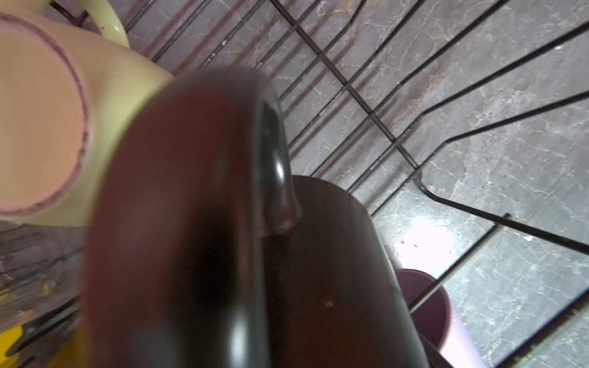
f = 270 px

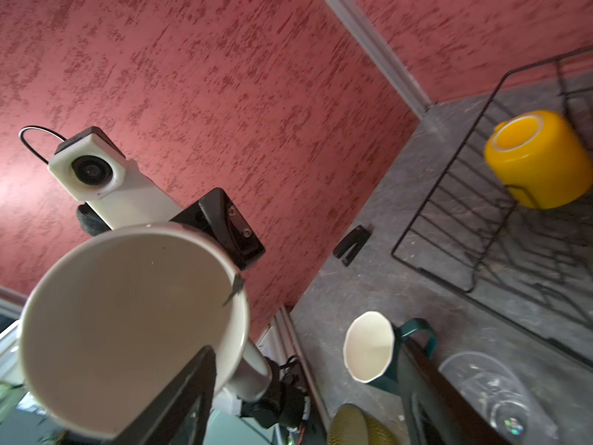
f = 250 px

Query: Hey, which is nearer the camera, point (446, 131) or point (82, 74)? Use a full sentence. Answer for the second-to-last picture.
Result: Between point (446, 131) and point (82, 74), the one more in the foreground is point (82, 74).
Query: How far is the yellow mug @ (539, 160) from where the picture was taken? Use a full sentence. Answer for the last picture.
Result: The depth of the yellow mug @ (539, 160) is 279 millimetres.
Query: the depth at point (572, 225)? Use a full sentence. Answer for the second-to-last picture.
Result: Point (572, 225) is at a depth of 223 millimetres.
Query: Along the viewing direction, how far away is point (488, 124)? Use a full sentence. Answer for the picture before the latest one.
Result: The camera depth at point (488, 124) is 216 millimetres.
